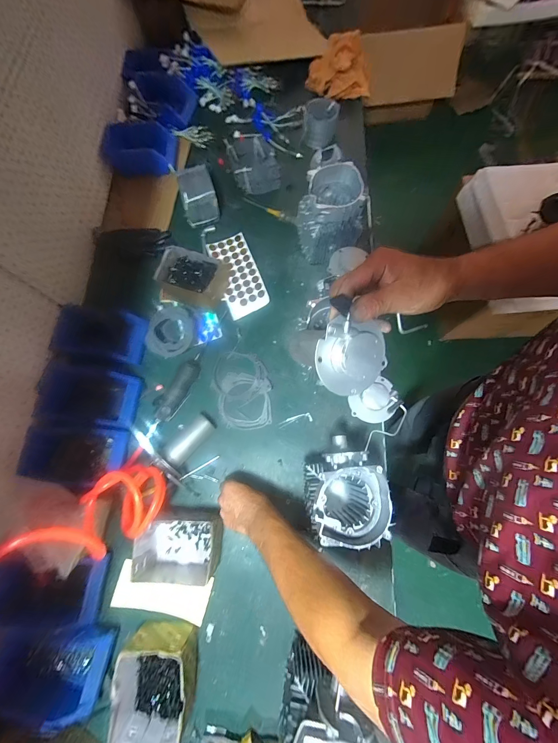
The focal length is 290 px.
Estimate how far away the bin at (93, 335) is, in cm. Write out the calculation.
Edge pixels: (54, 328), (145, 340)
Physical size ≈ 21.6 cm
Apparent size = sqrt((145 - 54)^2 + (340 - 328)^2) = 92 px
Depth = focal length * physical size / apparent size = 290 * 21.6 / 92 = 68.1 cm
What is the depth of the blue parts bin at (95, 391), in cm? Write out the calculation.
Edge pixels: (37, 391), (139, 399)
Physical size ≈ 22.6 cm
Apparent size = sqrt((139 - 37)^2 + (399 - 391)^2) = 102 px
Depth = focal length * physical size / apparent size = 290 * 22.6 / 102 = 64.3 cm
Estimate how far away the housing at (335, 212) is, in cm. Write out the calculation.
Edge pixels: (336, 161), (324, 264)
Physical size ≈ 23.9 cm
Apparent size = sqrt((336 - 324)^2 + (264 - 161)^2) = 104 px
Depth = focal length * physical size / apparent size = 290 * 23.9 / 104 = 66.6 cm
